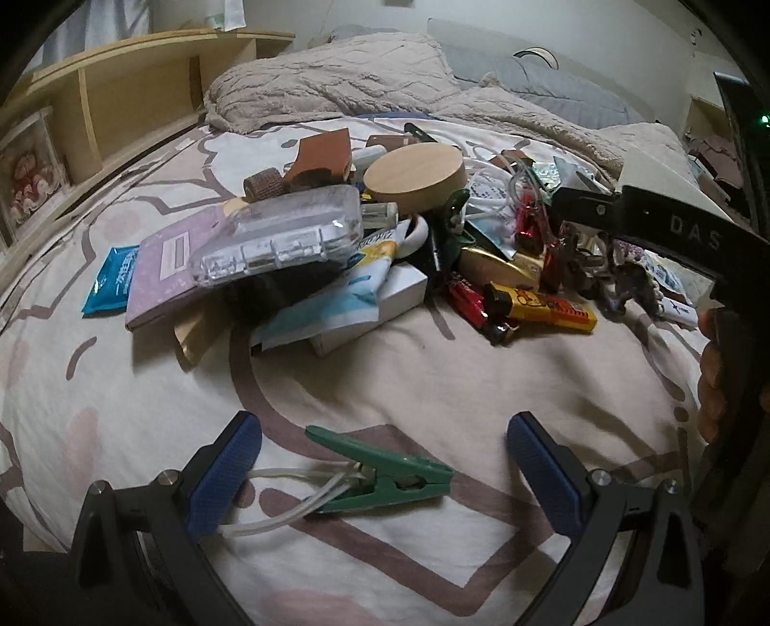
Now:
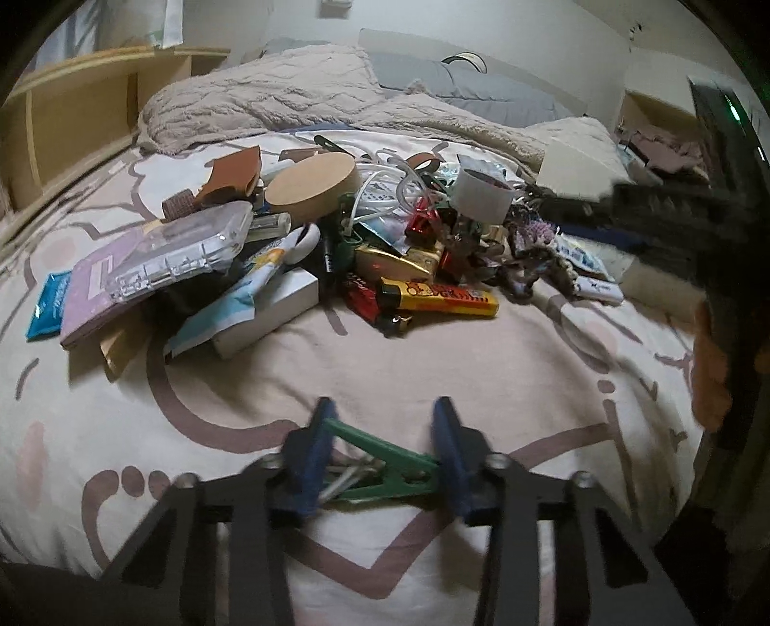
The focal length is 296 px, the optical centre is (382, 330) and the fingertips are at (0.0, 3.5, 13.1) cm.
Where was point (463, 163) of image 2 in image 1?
[560, 166]
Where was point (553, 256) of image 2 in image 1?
[646, 274]
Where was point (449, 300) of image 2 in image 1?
[554, 312]
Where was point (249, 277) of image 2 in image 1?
[361, 270]
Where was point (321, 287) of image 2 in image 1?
[429, 286]
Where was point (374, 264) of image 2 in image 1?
[479, 266]
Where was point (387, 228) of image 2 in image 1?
[493, 229]
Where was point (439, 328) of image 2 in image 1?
[541, 340]
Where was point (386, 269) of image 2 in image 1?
[491, 272]
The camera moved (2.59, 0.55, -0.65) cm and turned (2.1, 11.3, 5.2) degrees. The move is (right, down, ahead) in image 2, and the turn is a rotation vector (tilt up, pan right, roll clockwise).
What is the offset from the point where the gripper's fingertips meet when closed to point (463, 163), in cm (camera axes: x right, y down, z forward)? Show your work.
In image 1: (560, 166)
Lens distortion: too large to triangulate
Depth by eye ≈ 23.3 cm
Right of the camera ≈ 7.5 cm
Down from the camera ≈ -15.2 cm
From the fingertips = (right, down, depth) - fingertips = (7.5, -15.2, 23.3) - (0.0, 3.5, 13.1) = (7.5, -18.7, 10.2) cm
Is that point where the fingertips would close? no
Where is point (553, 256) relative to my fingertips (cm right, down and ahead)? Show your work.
In image 1: (646, 274)
Lens distortion: too large to triangulate
Depth by eye ≈ 21.2 cm
Right of the camera ≈ 14.3 cm
Down from the camera ≈ -6.2 cm
From the fingertips = (right, down, depth) - fingertips = (14.3, -6.2, 21.2) - (0.0, 3.5, 13.1) = (14.3, -9.7, 8.1) cm
Is that point where the fingertips would close? no
